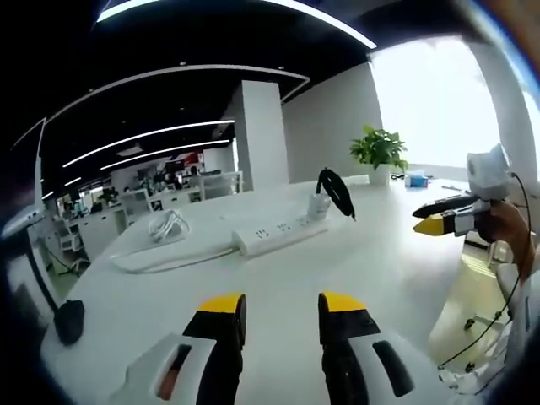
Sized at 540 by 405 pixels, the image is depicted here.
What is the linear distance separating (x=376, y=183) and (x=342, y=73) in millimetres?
2083

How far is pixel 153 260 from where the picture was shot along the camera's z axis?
26.6 centimetres

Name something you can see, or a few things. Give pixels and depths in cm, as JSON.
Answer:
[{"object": "white desk", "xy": [372, 269], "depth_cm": 20.2}, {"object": "power strip", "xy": [278, 235], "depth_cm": 32.1}]

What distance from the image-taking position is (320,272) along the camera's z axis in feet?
0.71

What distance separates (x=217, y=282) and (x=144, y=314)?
0.11 metres

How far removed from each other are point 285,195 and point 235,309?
671mm

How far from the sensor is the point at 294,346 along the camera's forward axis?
4.56 inches

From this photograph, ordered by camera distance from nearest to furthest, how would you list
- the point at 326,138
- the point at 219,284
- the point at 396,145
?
the point at 219,284 → the point at 396,145 → the point at 326,138

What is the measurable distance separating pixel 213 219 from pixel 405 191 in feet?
2.67

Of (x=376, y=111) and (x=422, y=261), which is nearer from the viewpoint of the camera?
(x=422, y=261)

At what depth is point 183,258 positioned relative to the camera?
27.6cm

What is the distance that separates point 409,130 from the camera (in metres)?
1.45

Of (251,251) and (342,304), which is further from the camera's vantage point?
(251,251)

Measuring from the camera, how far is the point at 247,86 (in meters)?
2.32

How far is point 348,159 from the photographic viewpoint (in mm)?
2272

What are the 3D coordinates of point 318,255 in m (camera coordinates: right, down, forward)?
(0.065, 0.070, 0.260)

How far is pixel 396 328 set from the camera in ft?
0.34

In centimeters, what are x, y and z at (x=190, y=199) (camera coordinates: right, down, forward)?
(-115.5, -12.9, 218.4)
